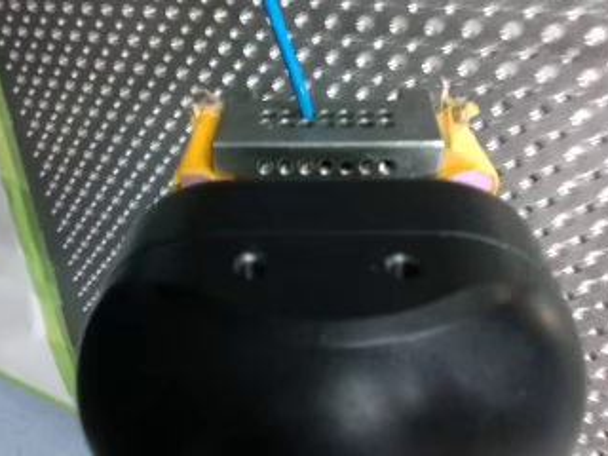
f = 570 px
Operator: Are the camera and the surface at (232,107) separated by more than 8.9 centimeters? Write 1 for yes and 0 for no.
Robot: 1
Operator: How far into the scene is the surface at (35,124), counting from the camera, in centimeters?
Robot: 51.7 centimeters
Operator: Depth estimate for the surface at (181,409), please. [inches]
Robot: 2.7 inches
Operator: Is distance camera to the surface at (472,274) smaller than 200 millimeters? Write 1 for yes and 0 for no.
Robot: 1
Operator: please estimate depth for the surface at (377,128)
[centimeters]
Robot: 12.3 centimeters
